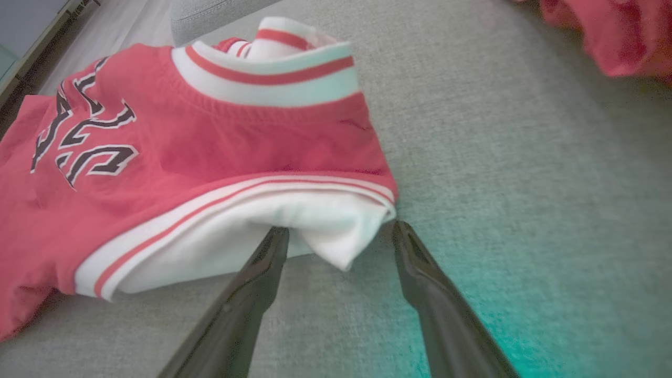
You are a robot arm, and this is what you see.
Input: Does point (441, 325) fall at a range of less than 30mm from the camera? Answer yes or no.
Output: no
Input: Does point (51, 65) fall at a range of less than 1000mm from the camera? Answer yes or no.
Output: no
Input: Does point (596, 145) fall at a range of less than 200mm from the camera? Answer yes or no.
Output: yes
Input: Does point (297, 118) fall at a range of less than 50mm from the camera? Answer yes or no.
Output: no
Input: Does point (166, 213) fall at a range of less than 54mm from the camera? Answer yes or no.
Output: no
